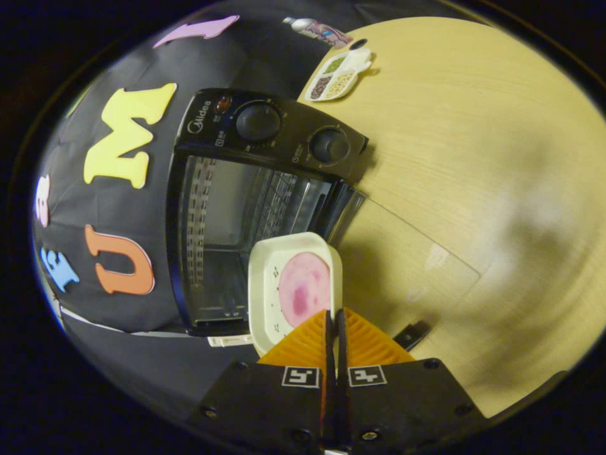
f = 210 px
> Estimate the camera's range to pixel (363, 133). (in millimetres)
About 231mm
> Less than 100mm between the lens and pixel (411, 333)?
No
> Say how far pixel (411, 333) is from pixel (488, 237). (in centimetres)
About 11.8cm
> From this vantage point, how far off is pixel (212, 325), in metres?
About 0.244m
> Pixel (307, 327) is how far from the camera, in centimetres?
About 11.4cm
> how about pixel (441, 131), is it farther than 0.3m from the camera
No
